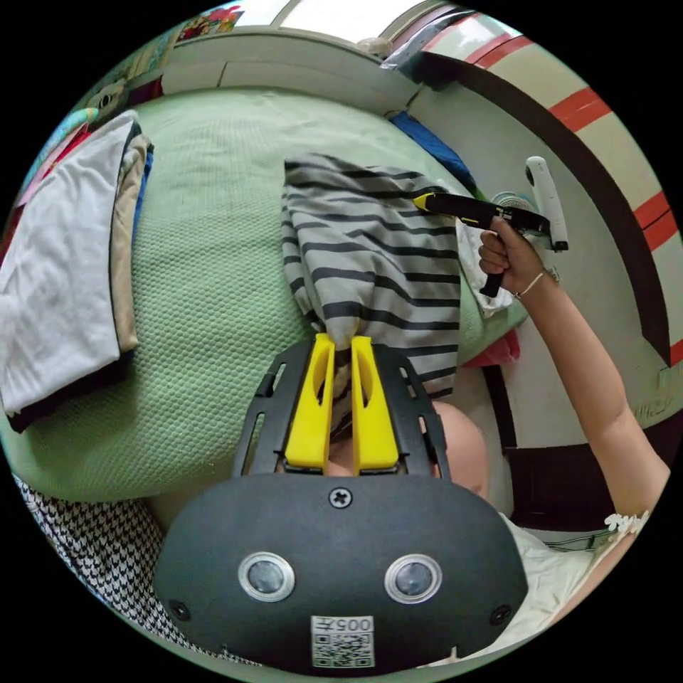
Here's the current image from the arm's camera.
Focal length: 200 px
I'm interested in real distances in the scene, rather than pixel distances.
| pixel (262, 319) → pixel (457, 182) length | 1.06 m. |
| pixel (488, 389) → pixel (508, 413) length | 0.21 m. |
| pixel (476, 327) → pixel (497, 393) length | 1.03 m. |
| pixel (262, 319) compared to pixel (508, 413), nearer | Pixel (262, 319). |
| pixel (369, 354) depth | 0.11 m. |
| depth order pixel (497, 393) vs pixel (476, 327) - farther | Pixel (497, 393). |
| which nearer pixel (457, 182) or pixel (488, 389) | Pixel (457, 182). |
